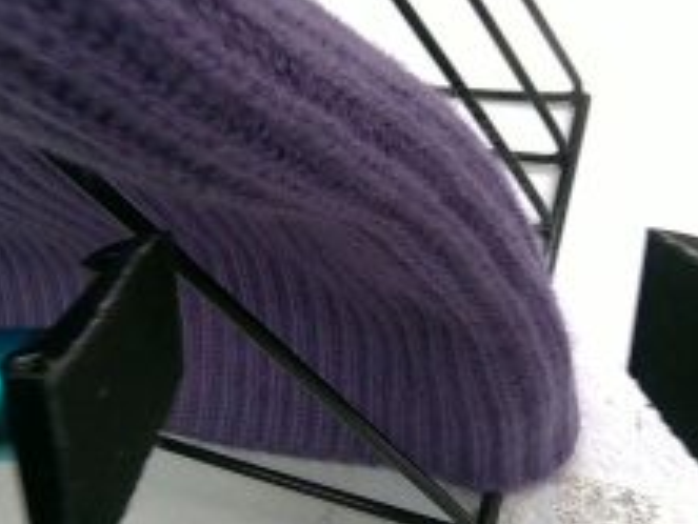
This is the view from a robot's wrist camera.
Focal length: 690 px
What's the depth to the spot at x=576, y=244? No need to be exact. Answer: around 8 in
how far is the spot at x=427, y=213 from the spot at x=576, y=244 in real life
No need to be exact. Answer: around 5 in
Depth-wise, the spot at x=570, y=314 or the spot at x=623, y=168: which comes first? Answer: the spot at x=570, y=314
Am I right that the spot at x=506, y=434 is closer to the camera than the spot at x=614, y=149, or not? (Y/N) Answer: Y
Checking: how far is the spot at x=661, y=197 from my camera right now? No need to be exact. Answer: around 8 in
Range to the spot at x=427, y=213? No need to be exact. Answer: around 4 in
